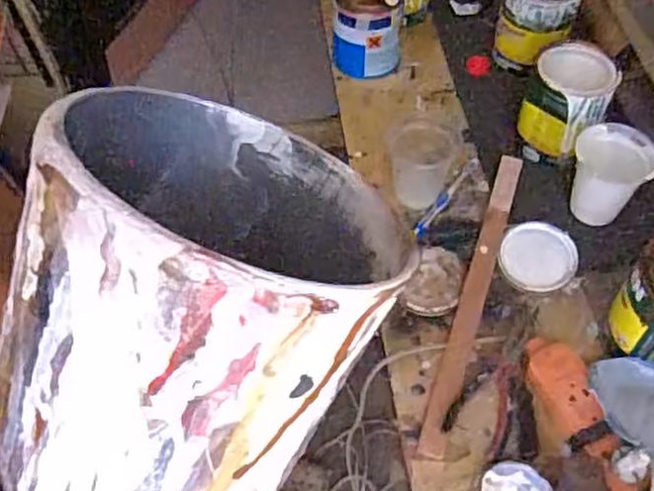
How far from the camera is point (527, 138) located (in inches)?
34.48

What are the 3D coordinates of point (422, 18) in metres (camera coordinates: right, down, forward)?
(0.152, -0.358, 1.080)

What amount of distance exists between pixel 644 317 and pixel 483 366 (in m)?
0.17

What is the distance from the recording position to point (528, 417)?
0.71 meters

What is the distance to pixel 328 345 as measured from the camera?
132 mm

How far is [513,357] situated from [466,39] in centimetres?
51.9

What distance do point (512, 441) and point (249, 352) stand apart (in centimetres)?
63.3

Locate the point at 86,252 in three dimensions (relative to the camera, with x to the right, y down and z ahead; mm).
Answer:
(-41, 1, 120)

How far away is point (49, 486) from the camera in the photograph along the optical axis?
14.0cm

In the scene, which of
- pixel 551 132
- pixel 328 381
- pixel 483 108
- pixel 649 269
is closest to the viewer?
pixel 328 381

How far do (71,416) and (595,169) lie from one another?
0.74 metres

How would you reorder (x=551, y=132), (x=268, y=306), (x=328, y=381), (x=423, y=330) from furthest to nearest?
(x=551, y=132) → (x=423, y=330) → (x=328, y=381) → (x=268, y=306)

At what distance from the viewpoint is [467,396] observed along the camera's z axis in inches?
28.56

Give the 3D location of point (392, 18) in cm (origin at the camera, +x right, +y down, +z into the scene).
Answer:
(9.0, -31.2, 94.2)

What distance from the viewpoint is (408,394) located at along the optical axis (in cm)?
73.9

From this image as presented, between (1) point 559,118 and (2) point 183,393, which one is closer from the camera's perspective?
(2) point 183,393

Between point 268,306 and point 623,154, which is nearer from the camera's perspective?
point 268,306

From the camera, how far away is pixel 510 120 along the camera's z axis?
93.2 centimetres

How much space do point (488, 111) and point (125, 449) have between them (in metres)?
0.89

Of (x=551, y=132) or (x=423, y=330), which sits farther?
(x=551, y=132)

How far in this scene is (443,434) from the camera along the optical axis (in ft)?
2.31

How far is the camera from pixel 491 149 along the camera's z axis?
0.93 metres

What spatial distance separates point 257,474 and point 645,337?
0.64 m
